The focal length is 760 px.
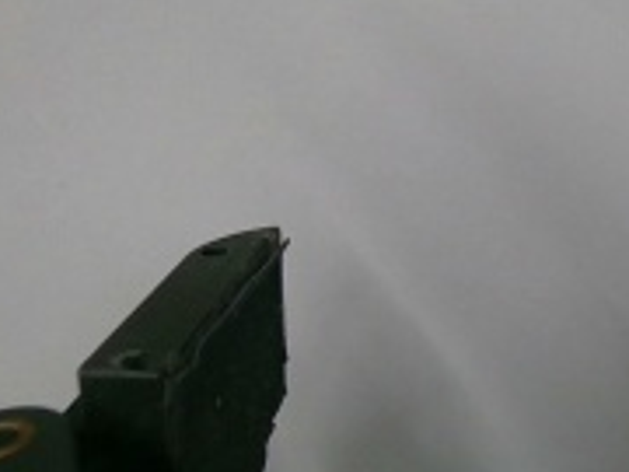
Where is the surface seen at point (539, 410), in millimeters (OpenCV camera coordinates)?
(35, 27, 114)

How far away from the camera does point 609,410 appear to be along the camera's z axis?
0.368ft

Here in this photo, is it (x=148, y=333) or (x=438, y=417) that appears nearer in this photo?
(x=148, y=333)

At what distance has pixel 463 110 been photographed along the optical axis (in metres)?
0.143

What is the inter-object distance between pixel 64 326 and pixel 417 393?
6.0cm

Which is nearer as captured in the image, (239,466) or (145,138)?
(239,466)

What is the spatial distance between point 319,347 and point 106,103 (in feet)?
0.225

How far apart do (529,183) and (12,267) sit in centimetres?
9.2

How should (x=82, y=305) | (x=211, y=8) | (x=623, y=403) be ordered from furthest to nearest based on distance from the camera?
(x=211, y=8) > (x=82, y=305) > (x=623, y=403)

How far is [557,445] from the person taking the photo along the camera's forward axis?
0.112m

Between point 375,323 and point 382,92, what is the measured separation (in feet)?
0.156

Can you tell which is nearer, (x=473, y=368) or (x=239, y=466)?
(x=239, y=466)

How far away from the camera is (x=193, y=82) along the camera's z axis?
0.157 m

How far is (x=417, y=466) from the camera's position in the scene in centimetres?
11.4

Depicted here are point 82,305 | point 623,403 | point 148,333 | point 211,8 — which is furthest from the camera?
point 211,8

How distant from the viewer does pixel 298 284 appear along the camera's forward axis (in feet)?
0.433

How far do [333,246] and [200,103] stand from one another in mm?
42

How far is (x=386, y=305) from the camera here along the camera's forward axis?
0.417 ft

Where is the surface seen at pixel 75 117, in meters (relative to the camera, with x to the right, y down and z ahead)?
(-0.045, -0.023, 0.158)

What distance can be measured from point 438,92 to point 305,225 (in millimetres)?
37

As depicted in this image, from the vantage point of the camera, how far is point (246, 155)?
14.7 cm

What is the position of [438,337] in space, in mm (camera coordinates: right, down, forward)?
(20, 17, 123)

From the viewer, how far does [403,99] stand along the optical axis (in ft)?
0.480
